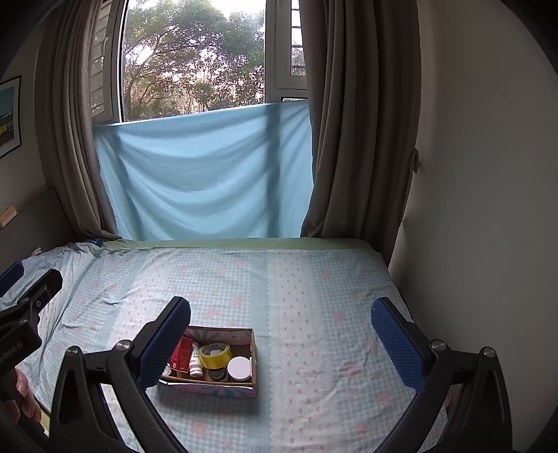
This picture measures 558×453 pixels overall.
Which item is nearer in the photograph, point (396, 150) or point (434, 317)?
point (434, 317)

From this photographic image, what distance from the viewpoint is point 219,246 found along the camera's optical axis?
0.972m

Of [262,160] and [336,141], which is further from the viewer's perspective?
[262,160]

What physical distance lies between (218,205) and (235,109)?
53.3cm

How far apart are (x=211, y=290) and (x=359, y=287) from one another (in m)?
0.570

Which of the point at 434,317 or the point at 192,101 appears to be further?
the point at 192,101

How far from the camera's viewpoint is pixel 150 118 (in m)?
0.872

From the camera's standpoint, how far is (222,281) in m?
0.811

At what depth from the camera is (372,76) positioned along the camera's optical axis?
595 mm

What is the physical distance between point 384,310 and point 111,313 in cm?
94.5

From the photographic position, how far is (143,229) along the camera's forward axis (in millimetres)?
1230

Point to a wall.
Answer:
[488, 174]

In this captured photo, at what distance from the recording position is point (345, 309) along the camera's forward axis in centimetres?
69.6

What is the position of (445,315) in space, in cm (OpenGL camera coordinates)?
(64.0, -29.7, -59.8)

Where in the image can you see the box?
[251,352]

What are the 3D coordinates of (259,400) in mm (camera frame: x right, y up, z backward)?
(-53, -439, -455)

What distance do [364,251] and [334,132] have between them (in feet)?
1.793

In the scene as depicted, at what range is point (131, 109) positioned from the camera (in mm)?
825

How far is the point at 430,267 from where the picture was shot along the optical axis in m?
0.727
